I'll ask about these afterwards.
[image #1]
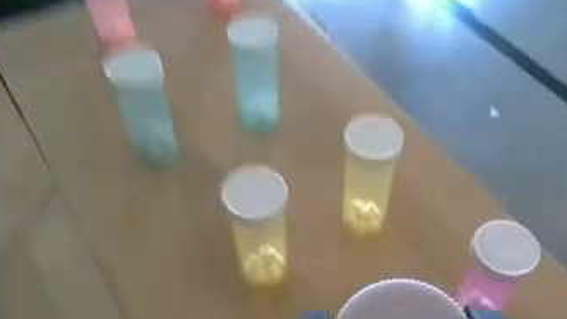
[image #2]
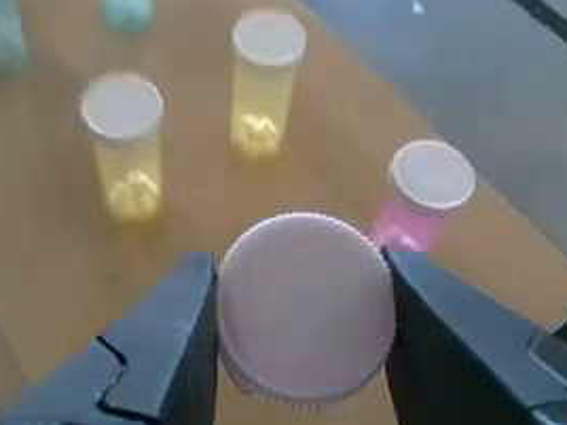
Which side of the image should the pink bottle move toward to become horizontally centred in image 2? left
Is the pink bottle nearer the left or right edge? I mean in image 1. right
